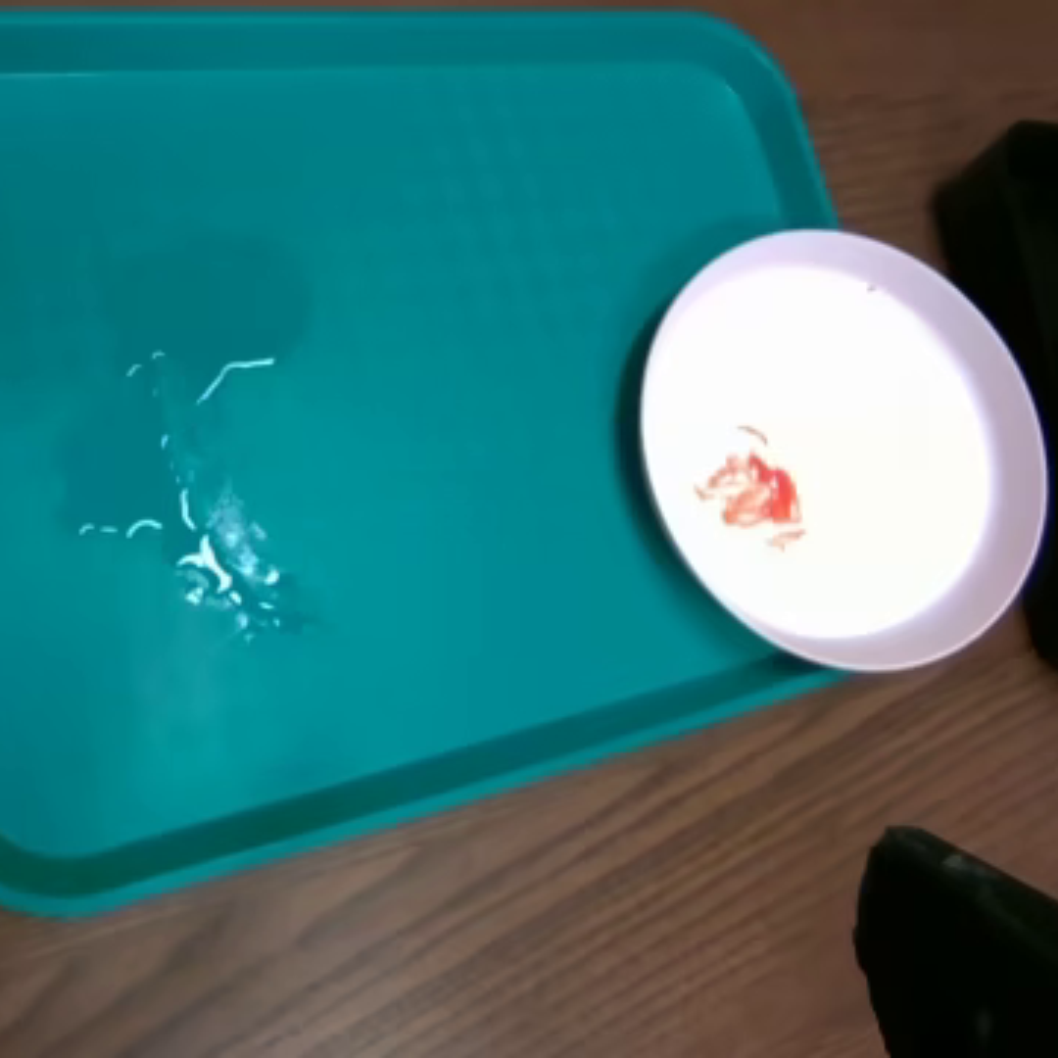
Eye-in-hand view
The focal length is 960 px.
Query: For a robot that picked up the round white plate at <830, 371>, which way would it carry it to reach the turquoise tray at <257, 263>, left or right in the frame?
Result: left
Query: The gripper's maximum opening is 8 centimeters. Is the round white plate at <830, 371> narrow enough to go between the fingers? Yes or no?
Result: no
